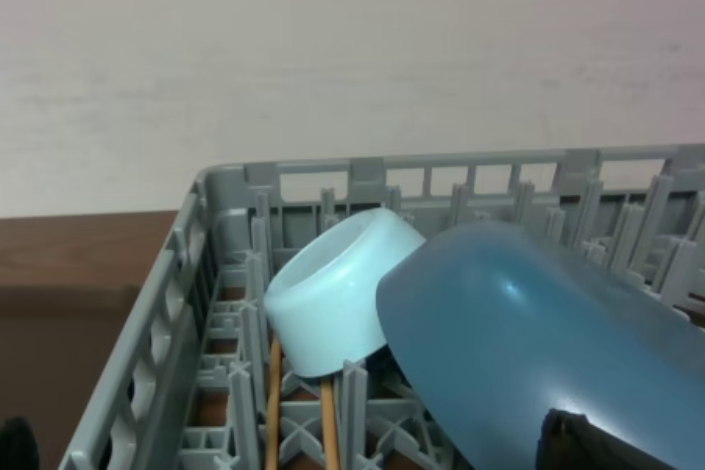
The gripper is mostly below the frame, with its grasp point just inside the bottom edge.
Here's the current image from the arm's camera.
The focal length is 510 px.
[request] Must the end effector translate rightward to align with the rack at [187, 261]?
[reply] No.
[request] you're the gripper. is the chopsticks at [270, 447] less than 10 cm from your fingertips?
[reply] No.
[request] What is the depth gap between the gripper fingertips and the light blue cup at [339, 299], along the approach direction only (cm)? Just the number.
[reply] 16.3
[request] How far is the rack at [187, 261] in front of your fingers, counting only the gripper's forward direction (cm)? Just the number.
[reply] 24.9
[request] How much farther forward along the approach axis is the blue plate at [532, 369] than the fingertips (cm)? Just the number.
[reply] 5.3
[request] State whether the light blue cup at [339, 299] appears left or right of the gripper.
[reply] right
